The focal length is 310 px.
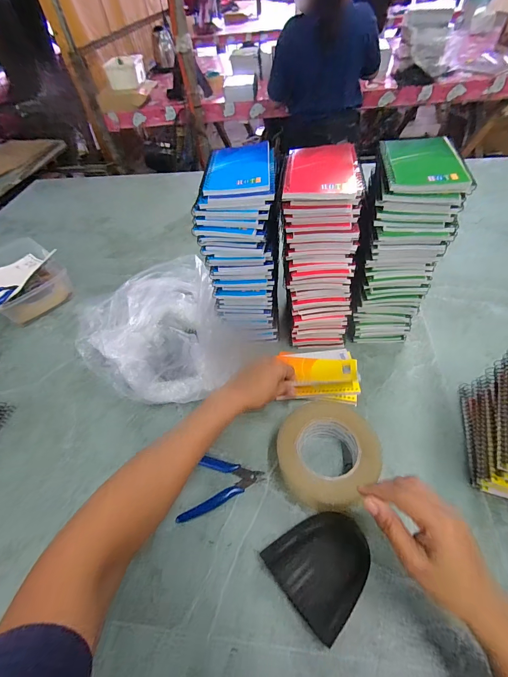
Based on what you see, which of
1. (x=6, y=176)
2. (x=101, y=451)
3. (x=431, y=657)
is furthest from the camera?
(x=6, y=176)

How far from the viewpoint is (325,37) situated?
125.1 centimetres

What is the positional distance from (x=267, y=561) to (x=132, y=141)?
2.19m

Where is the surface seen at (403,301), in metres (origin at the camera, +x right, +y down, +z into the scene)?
(0.231, -0.057, 0.482)

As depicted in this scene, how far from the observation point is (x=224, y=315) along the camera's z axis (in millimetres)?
548

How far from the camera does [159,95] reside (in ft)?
6.02

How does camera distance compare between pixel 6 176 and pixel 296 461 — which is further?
pixel 6 176

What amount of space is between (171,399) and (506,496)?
1.465ft

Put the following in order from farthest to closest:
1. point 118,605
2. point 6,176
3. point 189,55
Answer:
point 6,176 → point 189,55 → point 118,605

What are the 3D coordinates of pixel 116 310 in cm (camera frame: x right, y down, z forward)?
(-26.8, -5.5, 61.1)

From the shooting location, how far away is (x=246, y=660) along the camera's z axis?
1.073ft

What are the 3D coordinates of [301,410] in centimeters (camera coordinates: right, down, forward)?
(6.5, 9.9, 42.6)

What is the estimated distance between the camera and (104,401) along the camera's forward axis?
527mm

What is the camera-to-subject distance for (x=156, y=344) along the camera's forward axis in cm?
51.2

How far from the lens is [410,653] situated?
0.32m

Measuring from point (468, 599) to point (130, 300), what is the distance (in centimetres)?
62.8

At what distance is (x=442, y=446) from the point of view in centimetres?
42.8

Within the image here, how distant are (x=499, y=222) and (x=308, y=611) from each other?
87.3 cm

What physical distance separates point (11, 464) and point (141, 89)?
2081 millimetres

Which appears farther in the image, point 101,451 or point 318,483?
point 101,451

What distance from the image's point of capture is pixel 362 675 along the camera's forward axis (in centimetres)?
30.6

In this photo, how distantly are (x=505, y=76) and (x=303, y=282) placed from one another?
2025mm
